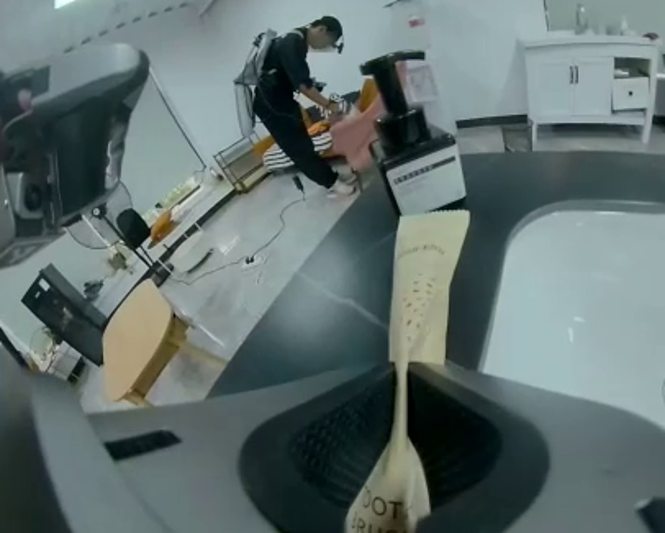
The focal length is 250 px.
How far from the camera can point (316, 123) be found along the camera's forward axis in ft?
9.089

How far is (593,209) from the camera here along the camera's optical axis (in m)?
0.137

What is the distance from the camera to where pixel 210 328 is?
1.721m

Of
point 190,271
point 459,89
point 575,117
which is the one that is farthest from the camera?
point 190,271

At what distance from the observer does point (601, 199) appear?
13.5 cm

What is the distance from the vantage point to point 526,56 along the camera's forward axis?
3.193 ft

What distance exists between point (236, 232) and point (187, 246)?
0.536m

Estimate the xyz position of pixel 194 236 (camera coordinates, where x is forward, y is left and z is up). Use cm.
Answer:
(263.4, 151.0, 28.8)

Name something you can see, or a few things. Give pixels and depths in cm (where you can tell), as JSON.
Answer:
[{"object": "beige paper toothbrush packet", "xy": [425, 279]}, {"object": "black-and-white box", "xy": [415, 161], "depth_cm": 18.8}]

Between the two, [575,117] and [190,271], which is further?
[190,271]

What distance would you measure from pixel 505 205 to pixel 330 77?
321.1cm

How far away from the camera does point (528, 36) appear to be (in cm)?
107.1

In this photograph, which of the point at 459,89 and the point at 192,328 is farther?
the point at 459,89

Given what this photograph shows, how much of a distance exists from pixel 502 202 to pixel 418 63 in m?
2.191

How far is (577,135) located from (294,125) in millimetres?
2296

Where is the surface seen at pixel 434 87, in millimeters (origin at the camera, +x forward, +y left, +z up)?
(1653, -803, 1535)

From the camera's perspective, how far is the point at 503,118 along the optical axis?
1741 millimetres

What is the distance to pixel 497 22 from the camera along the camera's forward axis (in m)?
1.145
